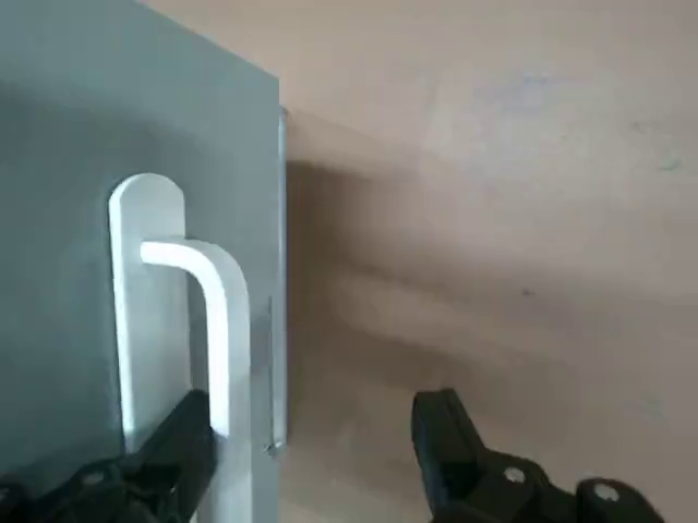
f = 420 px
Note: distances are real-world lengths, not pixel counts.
> So how far is point (533, 163) from point (495, 372)?
approximately 17.3 centimetres
> What's the distance from my viewpoint to point (495, 372)?
approximately 35.7 centimetres
> Using depth, how far is point (513, 252) from point (203, 24)?
approximately 35.0 centimetres
> Tell me the distance from the viewpoint to point (533, 163).
approximately 32.3 centimetres
> How far away does point (203, 24) sit from the point where this was shot?
approximately 39.4 centimetres
